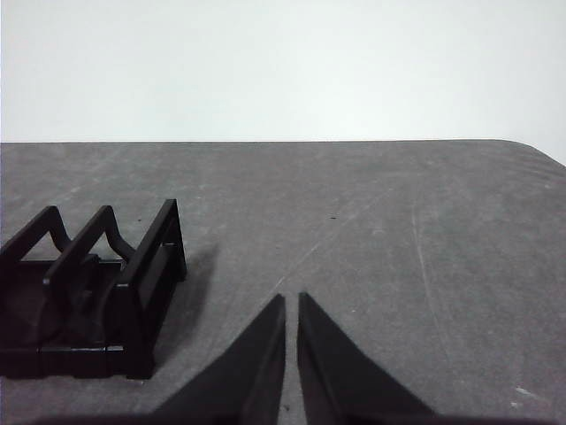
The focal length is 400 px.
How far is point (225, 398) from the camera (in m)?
0.070
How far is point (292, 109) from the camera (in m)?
0.708
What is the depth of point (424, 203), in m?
0.505
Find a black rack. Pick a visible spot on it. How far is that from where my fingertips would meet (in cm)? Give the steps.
Where the fingertips would meet: pixel (293, 307), depth ~ 12.3 cm
Black rack: pixel (81, 314), depth ~ 27.1 cm
Forward = object depth - fingertip depth = 27.1 - 12.3 = 14.8 cm
Right of the fingertips ~ -14.2 cm
Down from the fingertips ~ 4.0 cm
Straight-line distance = sqrt(forward**2 + right**2 + down**2) = sqrt(14.8**2 + (-14.2)**2 + 4.0**2) = 20.9 cm
